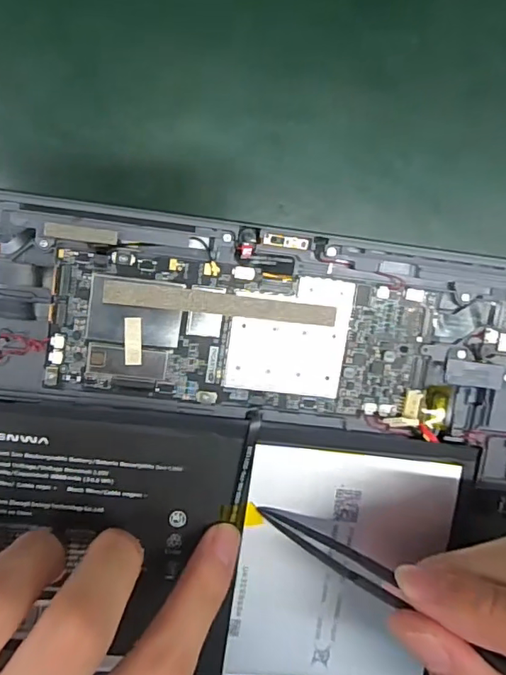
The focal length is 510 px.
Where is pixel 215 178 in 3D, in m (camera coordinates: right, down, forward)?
(-0.014, -0.054, 0.171)

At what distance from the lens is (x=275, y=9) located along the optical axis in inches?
6.51

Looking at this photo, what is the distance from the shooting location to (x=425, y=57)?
0.600 feet

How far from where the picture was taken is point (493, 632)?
0.450 ft

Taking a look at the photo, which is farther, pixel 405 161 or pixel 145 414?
pixel 405 161

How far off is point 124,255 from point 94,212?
0.016 m

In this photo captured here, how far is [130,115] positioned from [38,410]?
3.95 inches

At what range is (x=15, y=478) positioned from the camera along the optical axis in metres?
0.156

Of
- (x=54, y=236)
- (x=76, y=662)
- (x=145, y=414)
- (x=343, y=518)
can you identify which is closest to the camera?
(x=76, y=662)

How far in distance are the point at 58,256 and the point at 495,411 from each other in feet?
0.515

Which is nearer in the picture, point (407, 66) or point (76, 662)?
point (76, 662)

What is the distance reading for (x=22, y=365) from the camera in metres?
0.150

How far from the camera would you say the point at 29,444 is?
0.155 metres

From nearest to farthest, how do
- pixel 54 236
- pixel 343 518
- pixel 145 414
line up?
pixel 54 236, pixel 145 414, pixel 343 518

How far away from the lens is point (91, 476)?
162 millimetres

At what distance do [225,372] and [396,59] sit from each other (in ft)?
0.397

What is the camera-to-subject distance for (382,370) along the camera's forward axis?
182 mm

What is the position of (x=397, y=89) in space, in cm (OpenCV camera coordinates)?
(4.8, -8.6, 18.2)

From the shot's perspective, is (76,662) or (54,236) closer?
(76,662)

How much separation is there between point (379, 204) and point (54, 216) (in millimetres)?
112

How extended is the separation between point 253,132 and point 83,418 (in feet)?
0.363

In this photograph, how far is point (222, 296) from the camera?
16.3 cm

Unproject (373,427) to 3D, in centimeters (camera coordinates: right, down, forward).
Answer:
(3.8, 3.0, 18.5)
